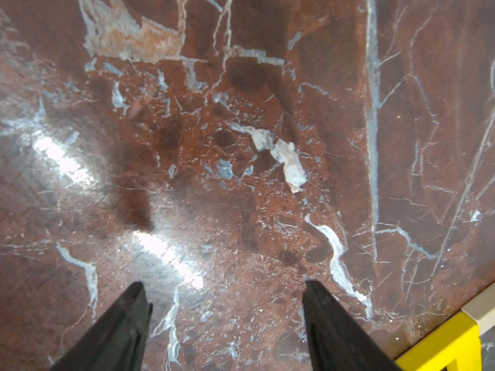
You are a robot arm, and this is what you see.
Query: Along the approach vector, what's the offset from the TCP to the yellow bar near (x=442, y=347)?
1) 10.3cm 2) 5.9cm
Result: 2) 5.9cm
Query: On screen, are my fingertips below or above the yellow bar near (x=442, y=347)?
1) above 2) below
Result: 1) above
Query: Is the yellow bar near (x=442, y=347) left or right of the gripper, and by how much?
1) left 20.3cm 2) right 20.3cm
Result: 2) right 20.3cm
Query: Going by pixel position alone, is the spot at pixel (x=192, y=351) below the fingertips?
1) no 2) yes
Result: 2) yes
